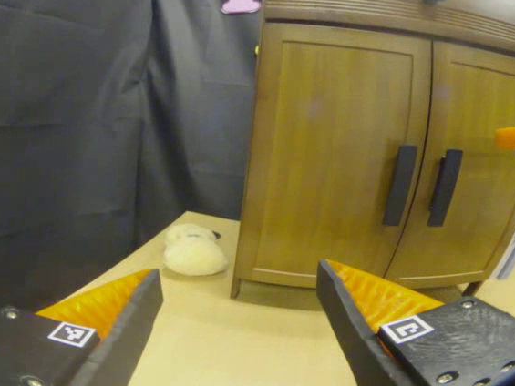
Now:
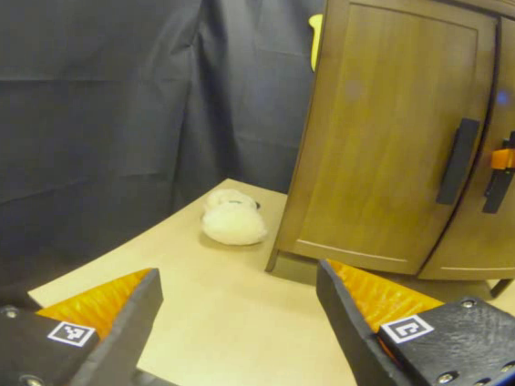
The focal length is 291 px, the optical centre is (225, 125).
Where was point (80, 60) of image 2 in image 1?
[32, 102]
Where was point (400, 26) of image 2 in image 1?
[333, 59]
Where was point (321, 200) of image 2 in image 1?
[271, 231]
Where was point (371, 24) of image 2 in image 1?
[304, 59]
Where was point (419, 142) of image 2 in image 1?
[362, 168]
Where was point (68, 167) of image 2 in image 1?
[30, 209]
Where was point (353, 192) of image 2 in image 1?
[301, 221]
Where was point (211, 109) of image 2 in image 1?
[165, 143]
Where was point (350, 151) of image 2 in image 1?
[293, 183]
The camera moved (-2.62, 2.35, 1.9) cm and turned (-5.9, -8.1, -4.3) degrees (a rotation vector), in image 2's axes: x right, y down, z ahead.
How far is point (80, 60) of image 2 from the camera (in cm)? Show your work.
Same point in image 1: (32, 102)
Lens distortion: too large to triangulate
Depth by eye ≈ 75.9 cm
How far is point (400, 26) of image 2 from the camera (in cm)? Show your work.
Same point in image 1: (333, 59)
Lens distortion: too large to triangulate
Depth by eye ≈ 33.1 cm
